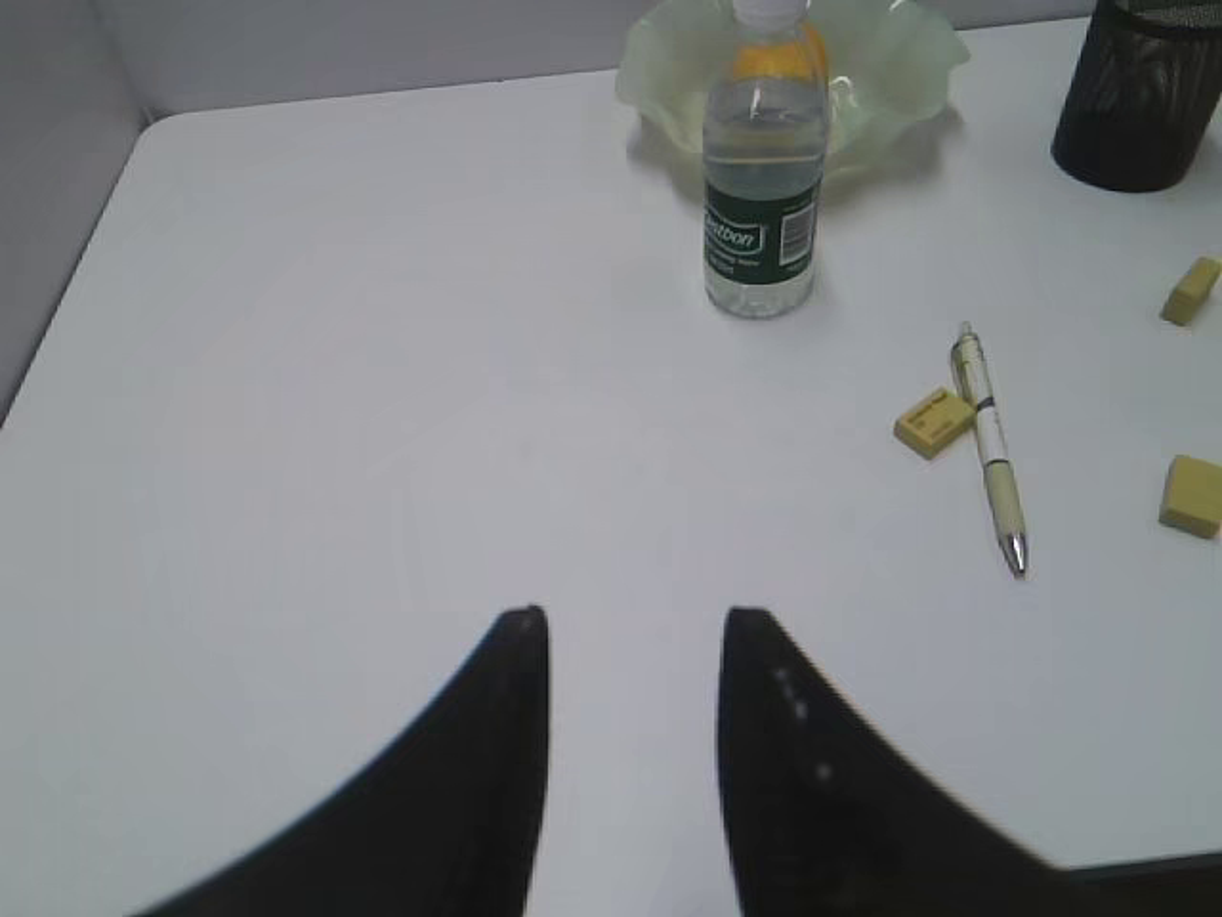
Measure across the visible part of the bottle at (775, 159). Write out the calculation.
Actual size: about 5.4 cm
Endpoints: (705, 159), (821, 159)
Size in the image = 821 - 705 = 116 px
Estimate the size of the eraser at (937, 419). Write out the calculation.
Actual size: about 3.5 cm
Endpoints: (907, 444), (962, 400)
Size in the image = sqrt((962 - 907)^2 + (444 - 400)^2) = 70 px
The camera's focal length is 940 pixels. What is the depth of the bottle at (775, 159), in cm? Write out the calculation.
Distance from the camera = focal length * actual size / size in the image = 940 * 5.4 / 116 = 43.8 cm
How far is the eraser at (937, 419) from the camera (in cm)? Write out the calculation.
Distance from the camera = focal length * actual size / size in the image = 940 * 3.5 / 70 = 47.0 cm
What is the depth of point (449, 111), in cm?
66.6
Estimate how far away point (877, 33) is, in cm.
62.5
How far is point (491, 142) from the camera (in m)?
0.638
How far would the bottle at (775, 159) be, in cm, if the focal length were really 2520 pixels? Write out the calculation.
Distance from the camera = focal length * actual size / size in the image = 2520 * 5.4 / 116 = 117.3 cm
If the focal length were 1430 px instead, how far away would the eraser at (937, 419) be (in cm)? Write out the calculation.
Distance from the camera = focal length * actual size / size in the image = 1430 * 3.5 / 70 = 71.5 cm
